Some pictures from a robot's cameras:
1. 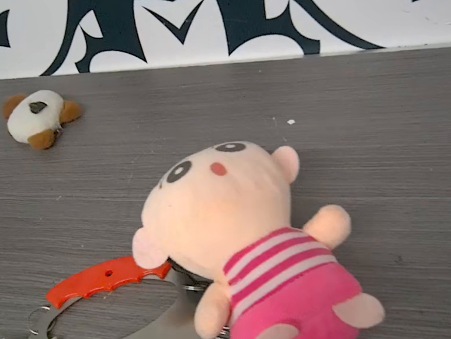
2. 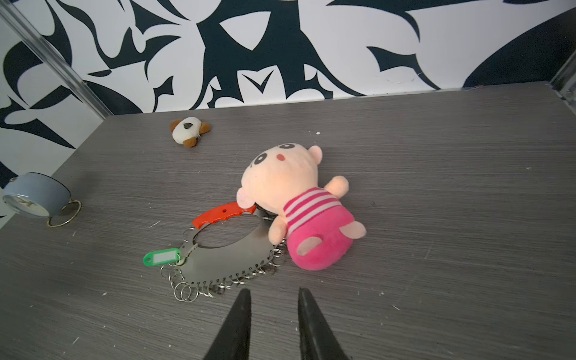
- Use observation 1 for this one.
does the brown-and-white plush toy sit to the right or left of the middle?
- left
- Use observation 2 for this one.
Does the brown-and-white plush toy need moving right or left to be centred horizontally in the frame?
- right
